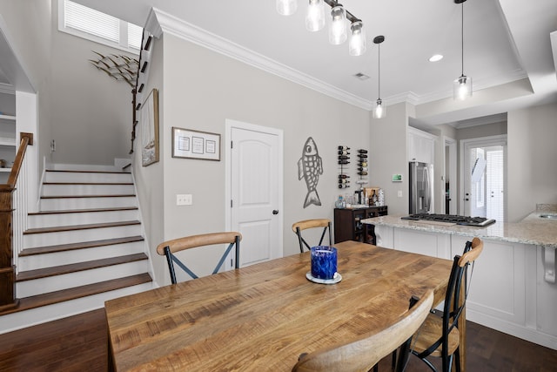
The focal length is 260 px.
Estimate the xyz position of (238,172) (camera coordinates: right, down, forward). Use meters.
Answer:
(-0.47, -0.15, 3.03)

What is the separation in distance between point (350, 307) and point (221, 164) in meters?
2.22

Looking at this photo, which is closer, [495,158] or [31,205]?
[31,205]

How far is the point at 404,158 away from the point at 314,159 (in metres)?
1.66

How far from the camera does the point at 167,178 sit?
2.49 meters

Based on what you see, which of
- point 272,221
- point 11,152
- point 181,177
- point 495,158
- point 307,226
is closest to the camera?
point 307,226

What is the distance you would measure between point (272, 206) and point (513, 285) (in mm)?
2390

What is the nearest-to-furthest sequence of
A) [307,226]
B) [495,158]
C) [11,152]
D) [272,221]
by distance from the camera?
[307,226] < [272,221] < [11,152] < [495,158]

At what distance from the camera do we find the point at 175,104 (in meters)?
2.53

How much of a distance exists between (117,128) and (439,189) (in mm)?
6831

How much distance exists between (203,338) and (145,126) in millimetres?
3034

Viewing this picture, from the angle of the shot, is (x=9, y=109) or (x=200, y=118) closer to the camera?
(x=200, y=118)

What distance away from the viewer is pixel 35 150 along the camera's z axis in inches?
123

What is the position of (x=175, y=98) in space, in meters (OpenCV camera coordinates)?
(-1.01, -0.86, 2.53)

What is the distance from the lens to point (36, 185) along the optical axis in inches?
125

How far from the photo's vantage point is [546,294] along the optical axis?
1.90 meters

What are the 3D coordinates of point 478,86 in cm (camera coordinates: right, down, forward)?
(295, -147, 380)

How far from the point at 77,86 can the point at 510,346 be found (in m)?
7.18

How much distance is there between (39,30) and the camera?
3.40 metres

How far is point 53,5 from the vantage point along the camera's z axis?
4.71 meters

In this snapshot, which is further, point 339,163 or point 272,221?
point 339,163

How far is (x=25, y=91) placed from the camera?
304 cm

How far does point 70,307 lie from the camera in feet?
7.77
